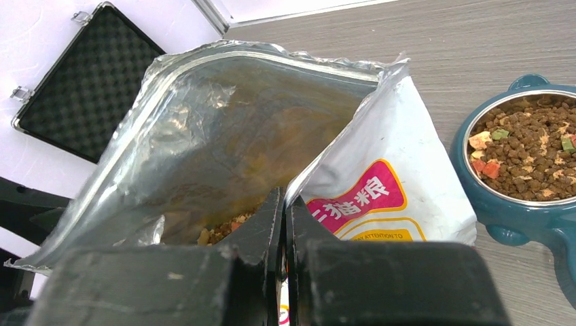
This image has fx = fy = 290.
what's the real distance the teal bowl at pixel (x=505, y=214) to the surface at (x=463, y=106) 179 mm
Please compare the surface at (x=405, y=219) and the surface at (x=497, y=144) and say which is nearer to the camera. the surface at (x=405, y=219)
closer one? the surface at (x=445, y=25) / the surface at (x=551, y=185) the surface at (x=551, y=185)
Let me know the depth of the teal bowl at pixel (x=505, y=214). 274 mm
